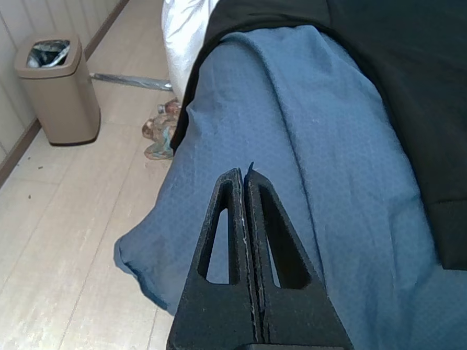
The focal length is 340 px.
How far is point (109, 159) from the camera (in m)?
1.19
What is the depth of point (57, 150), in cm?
120.6
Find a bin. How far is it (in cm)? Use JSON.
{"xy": [57, 88], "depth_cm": 104.2}
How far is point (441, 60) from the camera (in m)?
0.44
